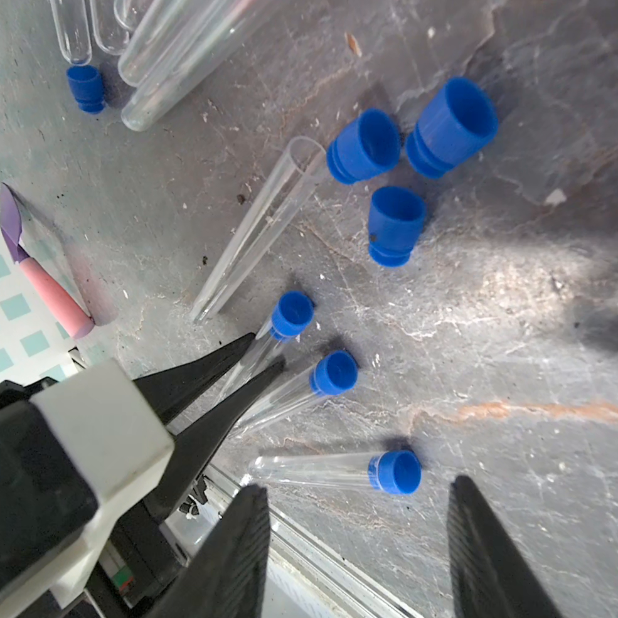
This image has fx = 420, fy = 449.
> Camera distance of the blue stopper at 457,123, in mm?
90 mm
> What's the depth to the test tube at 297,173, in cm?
15.3 cm
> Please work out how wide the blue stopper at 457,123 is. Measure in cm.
1.5 cm
